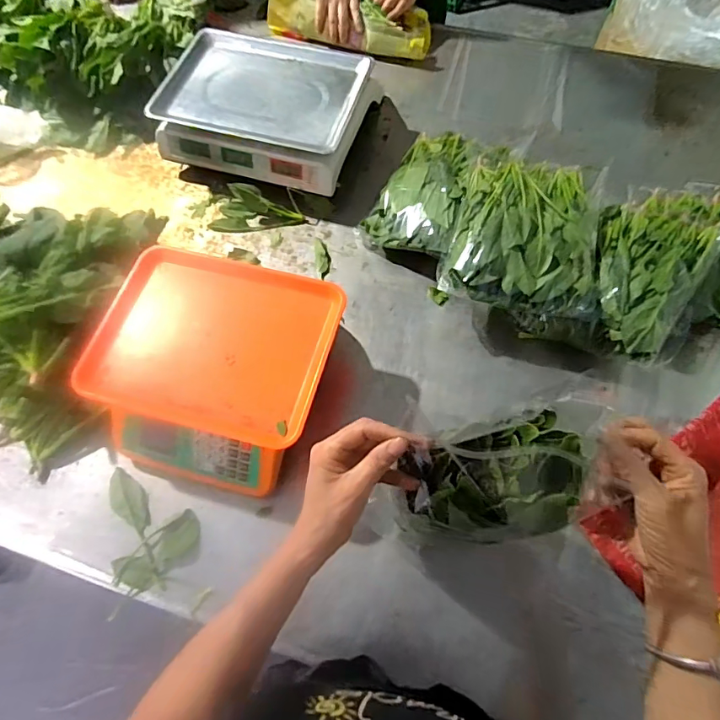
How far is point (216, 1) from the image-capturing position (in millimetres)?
1074

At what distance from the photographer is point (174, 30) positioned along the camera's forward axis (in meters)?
1.000

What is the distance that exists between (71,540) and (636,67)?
1.321m

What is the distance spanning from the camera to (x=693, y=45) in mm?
1286

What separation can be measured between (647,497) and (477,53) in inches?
39.14

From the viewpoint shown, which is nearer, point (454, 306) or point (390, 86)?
point (454, 306)

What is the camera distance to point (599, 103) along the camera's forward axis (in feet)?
3.036

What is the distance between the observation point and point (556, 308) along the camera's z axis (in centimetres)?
63.8

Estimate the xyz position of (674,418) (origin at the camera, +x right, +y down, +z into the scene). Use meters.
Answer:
(0.462, 0.086, 0.692)

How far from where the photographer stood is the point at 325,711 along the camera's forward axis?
350 mm

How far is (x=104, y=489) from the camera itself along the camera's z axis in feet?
2.111

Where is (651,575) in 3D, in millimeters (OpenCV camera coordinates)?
(231, 171, 373)

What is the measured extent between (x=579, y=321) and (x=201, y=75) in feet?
2.528

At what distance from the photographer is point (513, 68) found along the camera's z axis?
96.9 cm

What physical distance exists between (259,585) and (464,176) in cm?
64.6

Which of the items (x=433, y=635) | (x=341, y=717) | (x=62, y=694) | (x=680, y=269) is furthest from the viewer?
(x=62, y=694)

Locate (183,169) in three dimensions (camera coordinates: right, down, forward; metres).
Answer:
(-0.335, -0.360, 0.892)

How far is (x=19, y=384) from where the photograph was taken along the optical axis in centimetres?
62.1

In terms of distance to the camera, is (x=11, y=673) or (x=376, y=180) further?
(x=11, y=673)

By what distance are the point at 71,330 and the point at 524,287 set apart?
61.1 centimetres

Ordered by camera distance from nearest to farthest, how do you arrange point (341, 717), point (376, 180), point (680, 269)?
point (341, 717) < point (680, 269) < point (376, 180)

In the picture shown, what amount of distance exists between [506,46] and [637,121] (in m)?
0.319

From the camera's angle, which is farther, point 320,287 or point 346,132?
point 346,132
